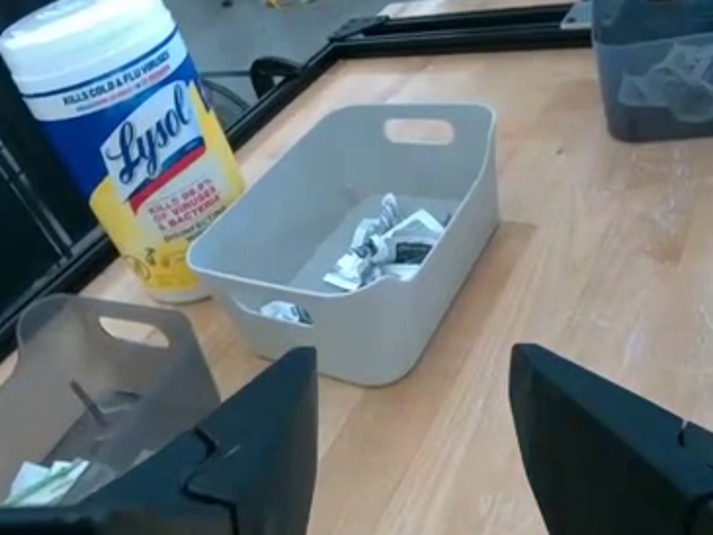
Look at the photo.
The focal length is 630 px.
Say whether the grey bin at pixel (264, 252) is less than 23 cm from the pincer tips. Answer: no
